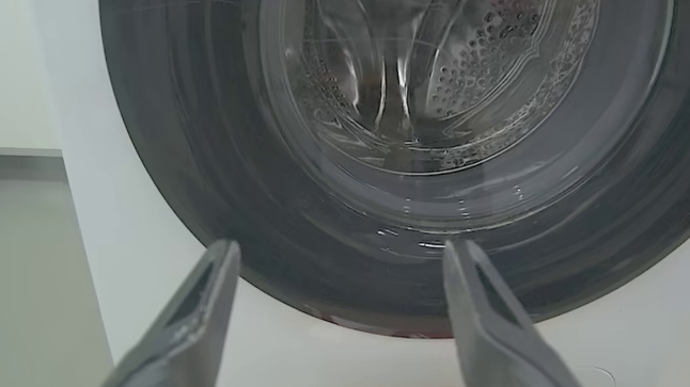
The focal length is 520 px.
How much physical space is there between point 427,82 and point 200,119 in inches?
7.47

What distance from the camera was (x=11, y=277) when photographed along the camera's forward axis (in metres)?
0.891

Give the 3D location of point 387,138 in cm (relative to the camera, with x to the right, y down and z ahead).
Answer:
(3.7, -4.8, 46.2)

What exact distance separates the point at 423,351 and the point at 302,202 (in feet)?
0.736

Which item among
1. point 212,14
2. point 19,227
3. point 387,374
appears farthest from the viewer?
point 19,227

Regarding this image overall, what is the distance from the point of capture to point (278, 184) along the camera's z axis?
427 mm

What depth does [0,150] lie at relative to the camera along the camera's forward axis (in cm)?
124.1

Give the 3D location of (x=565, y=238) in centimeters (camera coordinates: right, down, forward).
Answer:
(19.7, 4.0, 46.4)

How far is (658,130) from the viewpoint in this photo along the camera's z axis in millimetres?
429

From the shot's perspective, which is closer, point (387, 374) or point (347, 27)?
point (347, 27)

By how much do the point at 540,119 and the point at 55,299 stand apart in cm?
80.6

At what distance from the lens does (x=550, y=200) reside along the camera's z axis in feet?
1.526

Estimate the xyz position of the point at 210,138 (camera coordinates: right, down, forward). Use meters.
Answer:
(-0.101, -0.041, 0.396)

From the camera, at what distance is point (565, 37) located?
0.425m

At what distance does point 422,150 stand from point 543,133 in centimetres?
10.7

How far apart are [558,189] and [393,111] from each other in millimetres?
161

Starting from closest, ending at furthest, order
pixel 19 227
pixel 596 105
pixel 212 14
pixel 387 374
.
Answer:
pixel 212 14 → pixel 596 105 → pixel 387 374 → pixel 19 227

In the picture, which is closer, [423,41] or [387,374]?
[423,41]

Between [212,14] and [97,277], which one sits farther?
[97,277]

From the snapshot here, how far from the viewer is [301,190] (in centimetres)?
43.5

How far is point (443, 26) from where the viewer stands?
0.424 m

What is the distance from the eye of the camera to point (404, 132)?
46.3 centimetres

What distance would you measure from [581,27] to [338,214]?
9.57 inches
